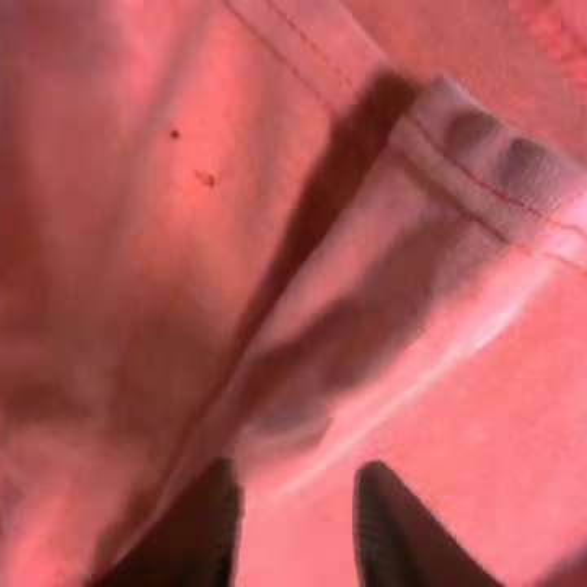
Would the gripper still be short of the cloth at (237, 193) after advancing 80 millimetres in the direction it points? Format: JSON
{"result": false}

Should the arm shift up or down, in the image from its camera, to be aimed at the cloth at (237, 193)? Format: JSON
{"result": "up"}

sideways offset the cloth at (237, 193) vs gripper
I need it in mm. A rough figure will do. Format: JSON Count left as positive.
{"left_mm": 12}

